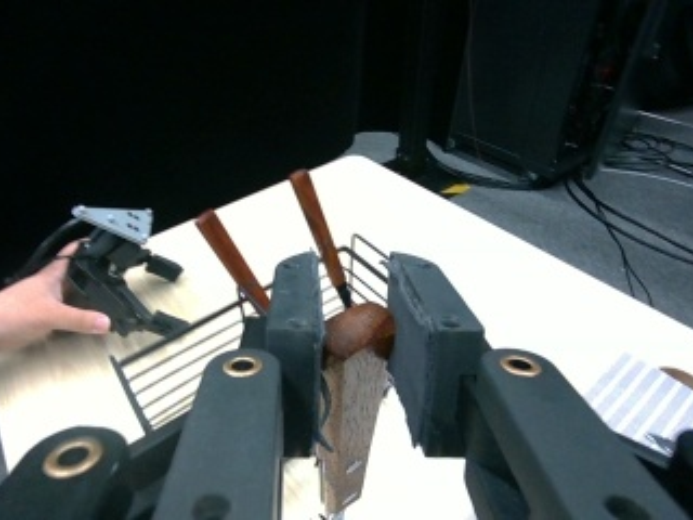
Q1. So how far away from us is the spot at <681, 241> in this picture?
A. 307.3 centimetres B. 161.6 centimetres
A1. B

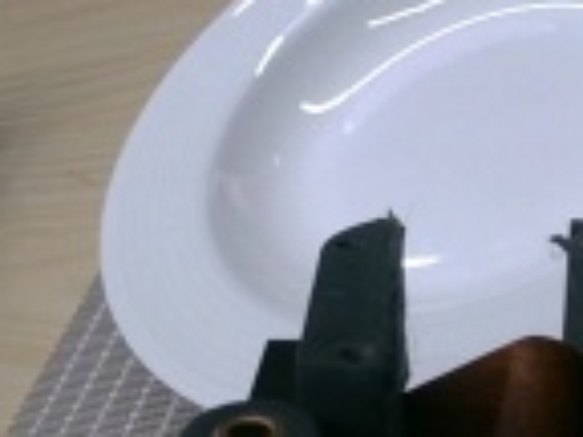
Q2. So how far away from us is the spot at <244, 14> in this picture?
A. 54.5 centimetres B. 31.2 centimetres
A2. B

